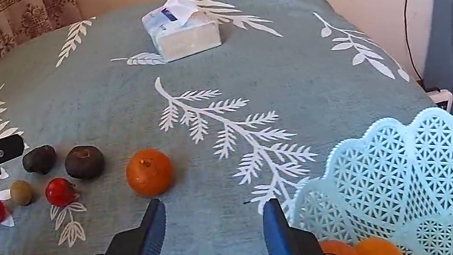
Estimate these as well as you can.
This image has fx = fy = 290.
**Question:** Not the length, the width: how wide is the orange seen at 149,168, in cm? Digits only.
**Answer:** 3.9

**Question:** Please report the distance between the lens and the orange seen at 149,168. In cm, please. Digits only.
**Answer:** 22.9

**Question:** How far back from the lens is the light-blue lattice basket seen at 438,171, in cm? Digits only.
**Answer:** 17.2

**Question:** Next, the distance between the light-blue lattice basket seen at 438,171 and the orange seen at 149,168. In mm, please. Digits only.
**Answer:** 228

